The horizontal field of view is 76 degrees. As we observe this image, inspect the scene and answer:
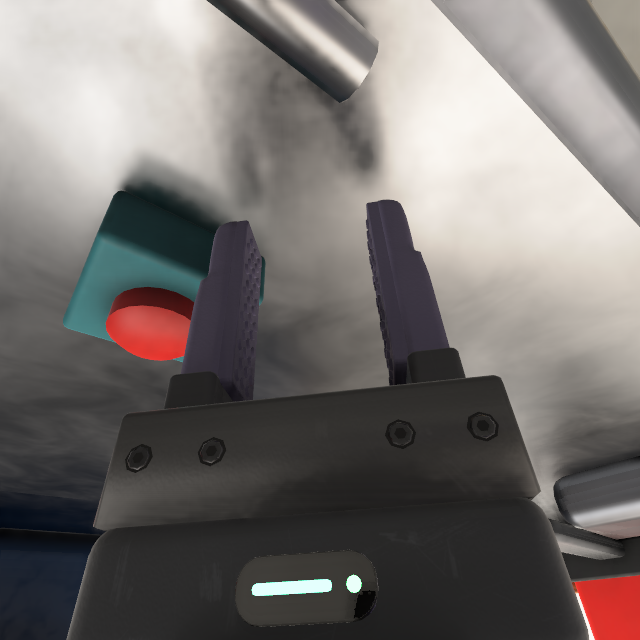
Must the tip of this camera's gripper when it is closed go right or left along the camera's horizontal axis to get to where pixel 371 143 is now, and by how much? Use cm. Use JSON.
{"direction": "right", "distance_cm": 1.9}

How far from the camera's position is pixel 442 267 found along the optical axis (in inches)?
6.61

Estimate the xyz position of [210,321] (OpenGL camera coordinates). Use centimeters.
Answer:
(-2.7, 0.0, -9.9)

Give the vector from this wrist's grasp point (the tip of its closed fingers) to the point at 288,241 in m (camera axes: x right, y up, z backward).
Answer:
(-0.009, 0.002, -0.026)

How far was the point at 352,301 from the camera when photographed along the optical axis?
183mm

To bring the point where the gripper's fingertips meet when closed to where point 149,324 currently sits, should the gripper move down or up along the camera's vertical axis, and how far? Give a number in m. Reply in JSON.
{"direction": "down", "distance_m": 0.029}

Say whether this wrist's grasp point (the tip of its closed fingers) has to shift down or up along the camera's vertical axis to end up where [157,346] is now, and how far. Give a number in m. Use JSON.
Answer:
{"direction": "down", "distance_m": 0.037}

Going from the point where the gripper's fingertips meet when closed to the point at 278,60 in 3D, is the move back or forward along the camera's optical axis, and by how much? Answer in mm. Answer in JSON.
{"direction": "back", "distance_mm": 23}

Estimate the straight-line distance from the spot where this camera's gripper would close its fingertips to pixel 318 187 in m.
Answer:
0.018

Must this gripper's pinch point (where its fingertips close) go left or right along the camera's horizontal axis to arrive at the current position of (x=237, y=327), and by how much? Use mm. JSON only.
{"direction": "left", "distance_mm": 17}

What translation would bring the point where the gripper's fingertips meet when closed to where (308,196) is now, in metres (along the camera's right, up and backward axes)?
(-0.001, 0.014, -0.010)

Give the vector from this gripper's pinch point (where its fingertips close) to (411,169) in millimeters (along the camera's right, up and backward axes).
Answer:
(32, 21, -4)

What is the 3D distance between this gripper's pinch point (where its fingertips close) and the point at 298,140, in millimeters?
27

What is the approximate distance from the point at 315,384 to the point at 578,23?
0.645 ft

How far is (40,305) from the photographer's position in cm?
17.7

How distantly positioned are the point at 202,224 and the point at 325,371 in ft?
0.382

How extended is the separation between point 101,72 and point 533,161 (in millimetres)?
128

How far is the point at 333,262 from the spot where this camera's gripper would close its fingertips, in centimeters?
3.7

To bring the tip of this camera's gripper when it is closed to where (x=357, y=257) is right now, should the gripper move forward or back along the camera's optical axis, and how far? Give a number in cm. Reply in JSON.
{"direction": "forward", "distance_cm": 3.4}

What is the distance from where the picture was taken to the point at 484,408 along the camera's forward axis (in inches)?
2.61
